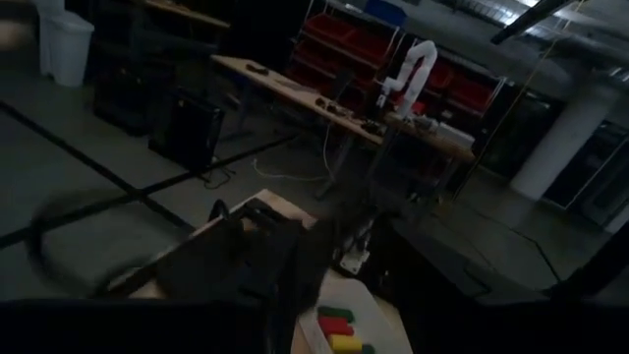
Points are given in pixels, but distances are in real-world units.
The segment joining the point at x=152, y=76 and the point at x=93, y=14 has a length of 1.3 metres.
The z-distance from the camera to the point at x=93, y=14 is 3.2 metres.
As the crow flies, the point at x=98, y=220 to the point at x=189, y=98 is 1.2 metres.
